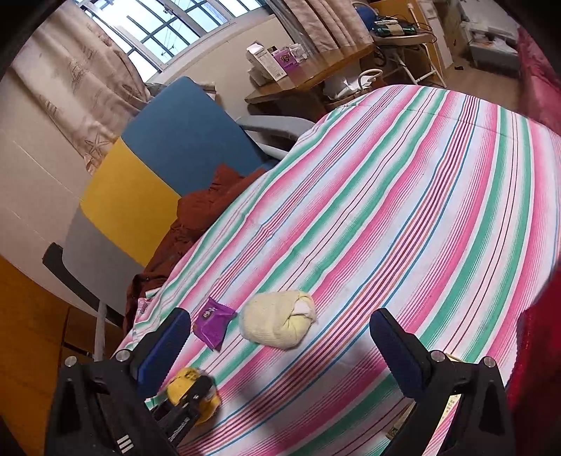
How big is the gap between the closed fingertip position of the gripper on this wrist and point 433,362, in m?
0.092

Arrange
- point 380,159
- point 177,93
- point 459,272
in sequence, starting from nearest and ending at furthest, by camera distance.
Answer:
point 459,272, point 380,159, point 177,93

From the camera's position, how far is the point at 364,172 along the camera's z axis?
274 millimetres

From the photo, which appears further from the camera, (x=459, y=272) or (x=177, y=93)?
(x=177, y=93)

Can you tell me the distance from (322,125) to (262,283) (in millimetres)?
332

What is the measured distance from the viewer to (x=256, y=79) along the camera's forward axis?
926 millimetres

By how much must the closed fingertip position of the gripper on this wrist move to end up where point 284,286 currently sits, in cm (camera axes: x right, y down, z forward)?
(0.5, 1.2, 12.7)

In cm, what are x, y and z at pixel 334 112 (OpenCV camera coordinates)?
(12.5, -30.2, 41.2)

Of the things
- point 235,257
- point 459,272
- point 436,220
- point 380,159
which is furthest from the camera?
point 235,257

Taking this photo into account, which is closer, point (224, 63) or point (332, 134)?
point (332, 134)

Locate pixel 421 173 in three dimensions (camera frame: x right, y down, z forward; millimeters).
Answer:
(180, -91, 219)

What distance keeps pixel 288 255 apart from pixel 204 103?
0.814 meters

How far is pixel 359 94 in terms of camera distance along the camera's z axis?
650 mm

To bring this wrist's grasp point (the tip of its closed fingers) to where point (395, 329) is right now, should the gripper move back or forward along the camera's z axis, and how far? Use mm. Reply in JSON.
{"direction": "back", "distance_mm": 47}

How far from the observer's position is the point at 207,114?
2.412 feet

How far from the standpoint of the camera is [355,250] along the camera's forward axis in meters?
0.226

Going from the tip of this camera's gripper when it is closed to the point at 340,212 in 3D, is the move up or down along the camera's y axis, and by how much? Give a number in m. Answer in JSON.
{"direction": "up", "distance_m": 0.078}

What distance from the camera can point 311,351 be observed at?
195 mm

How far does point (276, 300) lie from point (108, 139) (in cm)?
114.3

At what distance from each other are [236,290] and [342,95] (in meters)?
0.841

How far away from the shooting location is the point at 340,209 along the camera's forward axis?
0.874 ft

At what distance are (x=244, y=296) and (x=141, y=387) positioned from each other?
0.757ft

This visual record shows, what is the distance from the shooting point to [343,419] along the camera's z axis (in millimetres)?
139

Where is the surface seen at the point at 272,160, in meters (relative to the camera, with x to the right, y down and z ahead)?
(-0.031, -0.378, 0.906)

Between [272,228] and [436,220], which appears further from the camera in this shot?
[272,228]

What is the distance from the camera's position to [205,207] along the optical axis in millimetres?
426

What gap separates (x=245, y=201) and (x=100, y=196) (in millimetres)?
813
